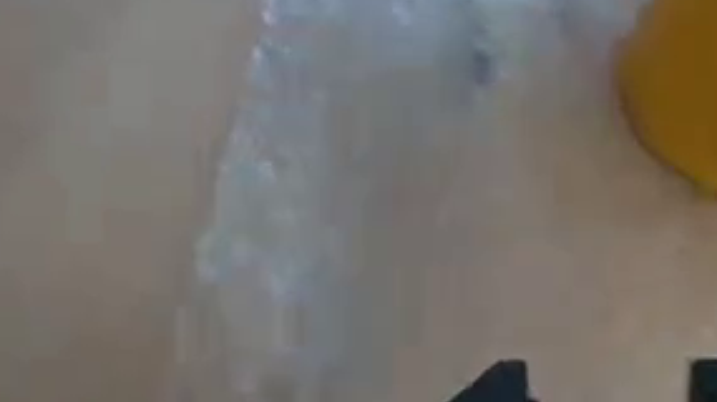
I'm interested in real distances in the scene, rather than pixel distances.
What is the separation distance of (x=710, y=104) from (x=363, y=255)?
4.02 inches

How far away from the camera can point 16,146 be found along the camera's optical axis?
6.33 inches

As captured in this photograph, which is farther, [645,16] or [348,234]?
[645,16]

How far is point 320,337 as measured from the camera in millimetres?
155

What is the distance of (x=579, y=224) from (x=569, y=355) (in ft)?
0.123

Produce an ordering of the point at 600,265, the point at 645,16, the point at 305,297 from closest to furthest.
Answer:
the point at 305,297, the point at 600,265, the point at 645,16

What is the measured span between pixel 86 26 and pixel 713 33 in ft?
0.471

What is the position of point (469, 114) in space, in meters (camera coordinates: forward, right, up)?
(0.204, 0.028, 0.022)

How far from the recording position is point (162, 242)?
157 millimetres

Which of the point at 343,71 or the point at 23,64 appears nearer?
the point at 23,64

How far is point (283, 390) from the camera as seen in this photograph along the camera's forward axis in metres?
0.146

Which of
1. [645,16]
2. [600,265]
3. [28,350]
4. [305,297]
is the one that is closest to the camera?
[28,350]

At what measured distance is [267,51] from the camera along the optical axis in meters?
0.196

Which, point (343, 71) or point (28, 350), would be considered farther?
point (343, 71)

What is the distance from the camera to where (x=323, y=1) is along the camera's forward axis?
8.35 inches

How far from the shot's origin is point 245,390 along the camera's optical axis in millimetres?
144

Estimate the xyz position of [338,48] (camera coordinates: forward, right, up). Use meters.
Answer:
(0.203, -0.004, 0.037)

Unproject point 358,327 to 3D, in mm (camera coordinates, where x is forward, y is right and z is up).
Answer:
(158, 1, -24)

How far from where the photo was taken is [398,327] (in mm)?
161

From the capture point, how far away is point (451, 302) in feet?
0.551

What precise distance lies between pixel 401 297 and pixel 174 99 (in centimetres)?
6.2

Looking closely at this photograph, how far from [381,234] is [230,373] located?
0.146 ft

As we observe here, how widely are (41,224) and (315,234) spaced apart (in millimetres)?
48
